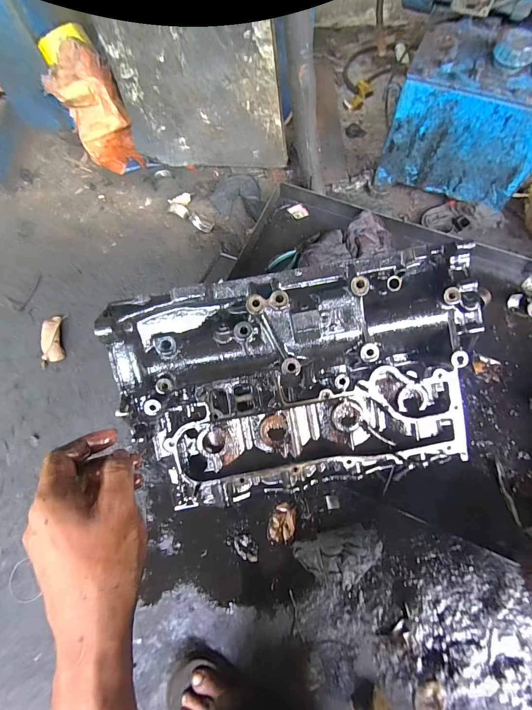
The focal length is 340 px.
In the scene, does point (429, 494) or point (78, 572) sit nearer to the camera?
point (78, 572)

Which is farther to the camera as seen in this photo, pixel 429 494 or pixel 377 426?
pixel 429 494

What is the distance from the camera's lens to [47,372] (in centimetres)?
82.0

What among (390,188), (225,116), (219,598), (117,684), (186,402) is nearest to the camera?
(117,684)

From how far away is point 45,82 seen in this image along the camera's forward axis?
3.221 ft

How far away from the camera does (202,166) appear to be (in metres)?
1.047

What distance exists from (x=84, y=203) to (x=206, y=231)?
1.286ft

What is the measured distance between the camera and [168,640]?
0.630 metres

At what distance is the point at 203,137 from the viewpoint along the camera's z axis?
0.968 meters

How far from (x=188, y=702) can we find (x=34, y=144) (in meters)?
1.524

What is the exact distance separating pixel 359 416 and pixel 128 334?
35.3 cm

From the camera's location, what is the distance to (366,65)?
1.236 meters

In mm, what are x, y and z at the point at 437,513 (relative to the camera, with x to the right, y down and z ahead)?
(343, 316, 682)

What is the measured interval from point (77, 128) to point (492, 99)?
1.110 metres

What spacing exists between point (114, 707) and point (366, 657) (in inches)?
24.77

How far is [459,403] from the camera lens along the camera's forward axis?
52.0 cm

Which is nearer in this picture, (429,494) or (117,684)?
(117,684)

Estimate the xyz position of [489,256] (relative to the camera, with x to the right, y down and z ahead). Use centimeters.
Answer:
(60.1, -26.3, 91.6)

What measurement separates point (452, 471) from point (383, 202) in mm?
749

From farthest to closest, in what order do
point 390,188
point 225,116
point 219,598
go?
point 390,188, point 225,116, point 219,598

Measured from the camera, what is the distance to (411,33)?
122.1cm

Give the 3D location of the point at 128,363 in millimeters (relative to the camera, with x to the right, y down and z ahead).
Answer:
(-164, 10, 405)

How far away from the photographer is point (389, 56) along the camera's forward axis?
1.204 meters
